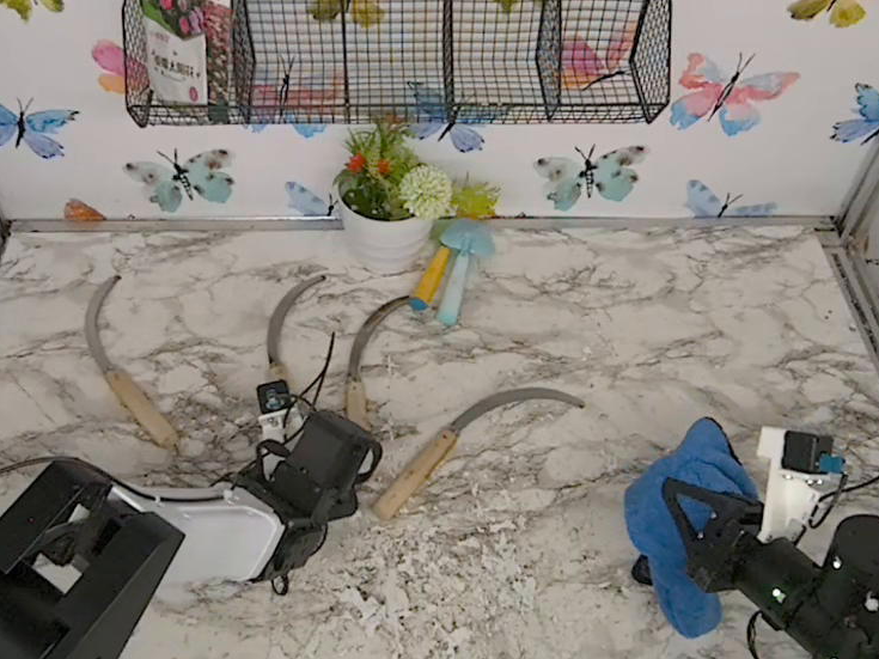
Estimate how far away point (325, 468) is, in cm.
76.1
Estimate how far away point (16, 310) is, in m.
1.149
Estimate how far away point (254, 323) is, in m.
1.126
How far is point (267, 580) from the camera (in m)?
0.704
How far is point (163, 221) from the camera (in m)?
1.270
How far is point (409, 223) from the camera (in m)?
1.082
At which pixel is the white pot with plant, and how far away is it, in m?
(392, 202), 1.071 m
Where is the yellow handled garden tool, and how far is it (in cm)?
(432, 275), 115.2 cm
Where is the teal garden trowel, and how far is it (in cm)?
(468, 236), 119.1 cm
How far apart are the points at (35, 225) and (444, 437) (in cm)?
66.8
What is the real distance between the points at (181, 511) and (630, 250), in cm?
80.7
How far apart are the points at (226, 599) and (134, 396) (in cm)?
26.8
